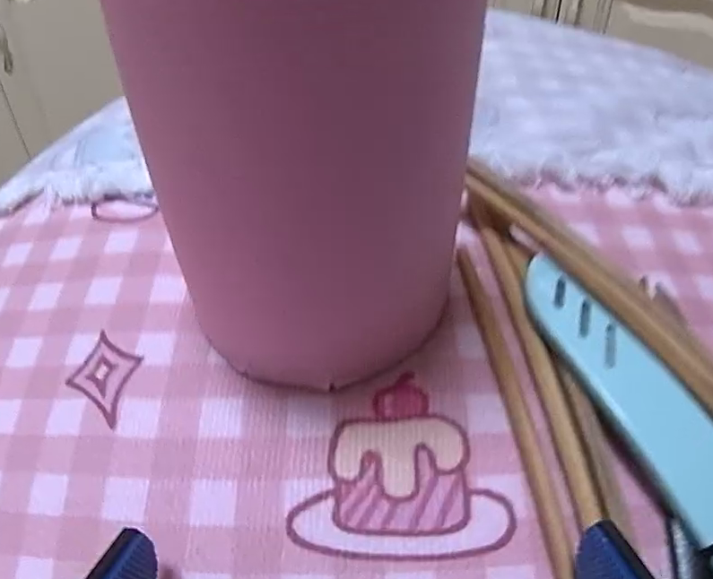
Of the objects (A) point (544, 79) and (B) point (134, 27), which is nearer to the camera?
(B) point (134, 27)

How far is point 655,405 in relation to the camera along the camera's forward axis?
129 millimetres

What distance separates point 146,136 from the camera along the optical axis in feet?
0.341

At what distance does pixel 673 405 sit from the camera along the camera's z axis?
12.9cm

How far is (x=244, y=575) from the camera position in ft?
0.372

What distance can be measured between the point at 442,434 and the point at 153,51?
4.39 inches

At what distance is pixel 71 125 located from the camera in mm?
992

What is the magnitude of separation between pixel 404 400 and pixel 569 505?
0.052 meters

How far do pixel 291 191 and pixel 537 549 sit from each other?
9.9cm

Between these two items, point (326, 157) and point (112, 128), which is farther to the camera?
point (112, 128)

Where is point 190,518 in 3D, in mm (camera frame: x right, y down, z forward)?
(-41, 55, 123)

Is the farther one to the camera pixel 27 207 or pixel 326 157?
pixel 27 207

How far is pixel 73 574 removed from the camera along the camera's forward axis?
111mm

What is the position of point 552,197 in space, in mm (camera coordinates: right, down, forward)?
(76, -38, 206)

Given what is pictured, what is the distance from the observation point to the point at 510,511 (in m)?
0.124

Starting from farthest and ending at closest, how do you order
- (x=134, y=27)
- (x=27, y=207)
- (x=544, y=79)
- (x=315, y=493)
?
(x=544, y=79)
(x=27, y=207)
(x=315, y=493)
(x=134, y=27)

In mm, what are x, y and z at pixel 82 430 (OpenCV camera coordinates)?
(-78, 37, 139)

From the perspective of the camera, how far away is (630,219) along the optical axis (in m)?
0.200

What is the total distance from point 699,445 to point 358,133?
0.115 meters

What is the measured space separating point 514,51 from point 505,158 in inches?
4.96

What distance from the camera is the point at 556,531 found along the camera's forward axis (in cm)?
11.9

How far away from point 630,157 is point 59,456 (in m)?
0.248

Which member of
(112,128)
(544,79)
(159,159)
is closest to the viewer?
(159,159)
